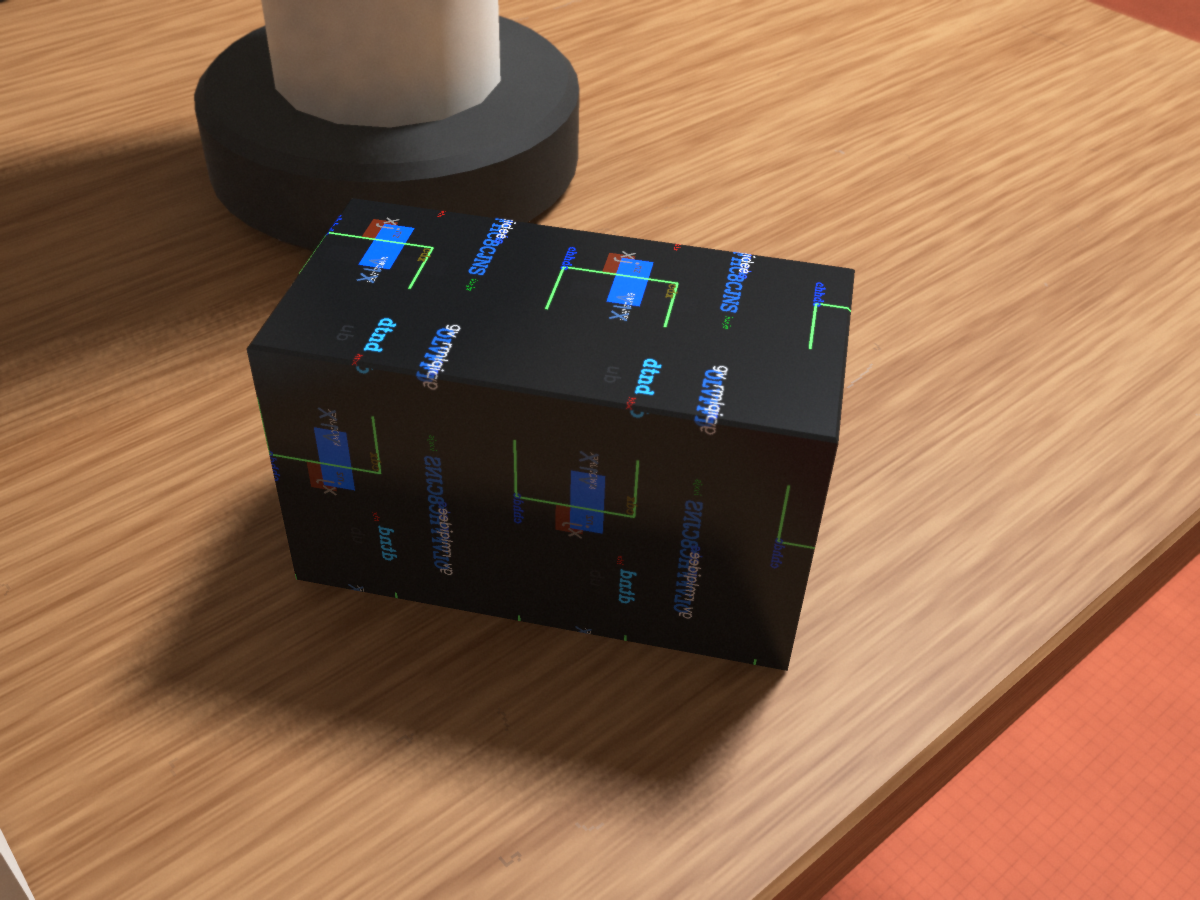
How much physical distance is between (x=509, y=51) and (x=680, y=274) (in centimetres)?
20.3

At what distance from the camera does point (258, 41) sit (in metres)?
0.433

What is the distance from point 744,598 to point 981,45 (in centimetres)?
36.9

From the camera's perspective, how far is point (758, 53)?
1.704 ft

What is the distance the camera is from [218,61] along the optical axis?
1.380 feet

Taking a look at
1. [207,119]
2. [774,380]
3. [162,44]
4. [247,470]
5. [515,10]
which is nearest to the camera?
[774,380]

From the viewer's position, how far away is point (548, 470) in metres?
0.249

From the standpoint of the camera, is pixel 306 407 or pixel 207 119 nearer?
pixel 306 407

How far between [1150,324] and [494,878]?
0.897 feet

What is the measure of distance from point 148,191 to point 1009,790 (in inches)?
31.70

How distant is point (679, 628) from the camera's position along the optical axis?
0.900ft

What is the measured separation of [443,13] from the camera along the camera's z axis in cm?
37.2

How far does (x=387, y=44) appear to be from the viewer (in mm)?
371

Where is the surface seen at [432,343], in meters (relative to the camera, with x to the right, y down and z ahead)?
(-0.034, -0.022, 0.246)

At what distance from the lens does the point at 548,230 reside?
27.8 centimetres

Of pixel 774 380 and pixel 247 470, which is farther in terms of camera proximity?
pixel 247 470

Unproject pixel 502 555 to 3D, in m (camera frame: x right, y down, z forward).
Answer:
(-0.022, 0.024, 0.270)

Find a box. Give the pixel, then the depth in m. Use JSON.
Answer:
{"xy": [557, 425], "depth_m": 0.240}
